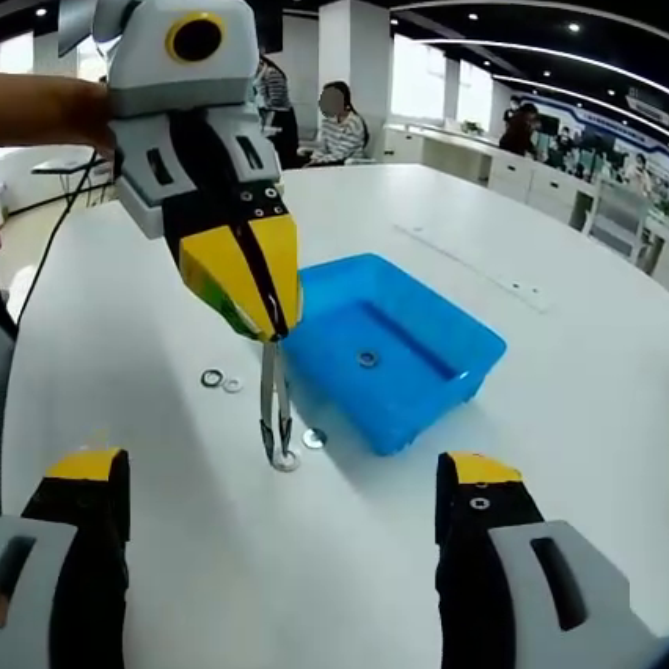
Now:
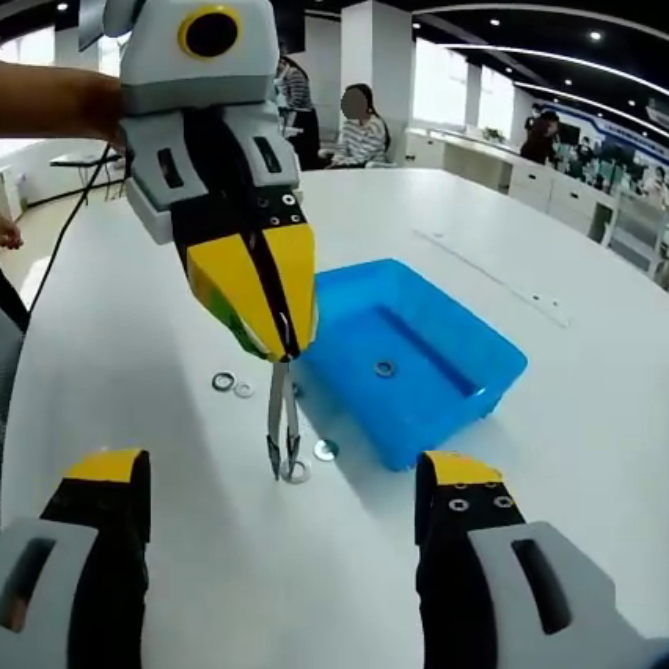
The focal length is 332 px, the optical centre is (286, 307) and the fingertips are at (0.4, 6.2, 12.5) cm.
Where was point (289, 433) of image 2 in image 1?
[281, 416]
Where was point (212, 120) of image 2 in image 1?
[197, 121]
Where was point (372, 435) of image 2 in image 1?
[358, 423]
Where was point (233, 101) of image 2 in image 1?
[215, 102]
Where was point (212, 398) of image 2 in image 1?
[202, 394]
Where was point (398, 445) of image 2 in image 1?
[383, 430]
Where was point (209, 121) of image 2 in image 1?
[194, 122]
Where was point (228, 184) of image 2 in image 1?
[214, 180]
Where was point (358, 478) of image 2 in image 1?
[347, 464]
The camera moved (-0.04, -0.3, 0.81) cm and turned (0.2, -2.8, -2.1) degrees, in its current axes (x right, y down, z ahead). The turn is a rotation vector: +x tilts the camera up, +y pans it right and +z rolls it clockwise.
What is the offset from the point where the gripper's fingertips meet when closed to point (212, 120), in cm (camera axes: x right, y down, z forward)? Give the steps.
Match in image 1: (197, 121)
Lens distortion: too large to triangulate
Estimated depth: about 14.2 cm
Right of the camera: about -3.6 cm
Down from the camera: about -9.2 cm
From the fingertips = (right, down, depth) - fingertips = (-3.6, -9.2, 14.2) - (0.4, 6.2, 12.5) = (-4.0, -15.4, 1.7) cm
If I closed now, would that point be between the fingertips? no
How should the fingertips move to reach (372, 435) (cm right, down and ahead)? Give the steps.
Match in image 1: (358, 423)
Lens distortion: small
With the camera's turn undone = (358, 423) rotated by (-0.2, 2.8, 2.1) degrees = (371, 429)
Shift in y = 429 - 435 = -6 px, too small to triangulate
Estimated depth: about 19.8 cm
Right of the camera: about 5.6 cm
Down from the camera: about 8.3 cm
From the fingertips = (right, down, depth) - fingertips = (5.6, 8.3, 19.8) - (0.4, 6.2, 12.5) = (5.2, 2.1, 7.3) cm
If I closed now, would that point be between the fingertips? no
